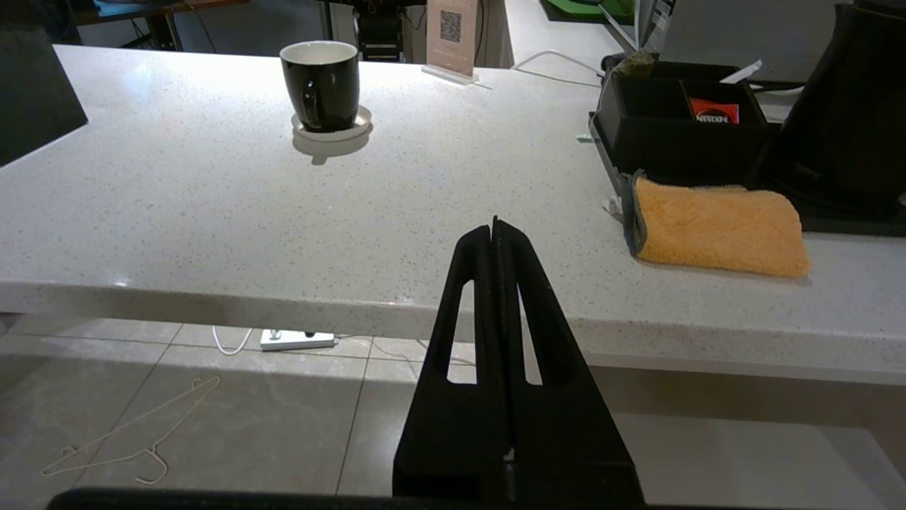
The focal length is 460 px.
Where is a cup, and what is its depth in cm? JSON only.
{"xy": [321, 83], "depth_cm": 51.4}
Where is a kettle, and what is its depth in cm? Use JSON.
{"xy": [849, 105], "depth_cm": 44.5}
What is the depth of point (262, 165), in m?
0.516
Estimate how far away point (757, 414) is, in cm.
72.4
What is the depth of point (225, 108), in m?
0.635
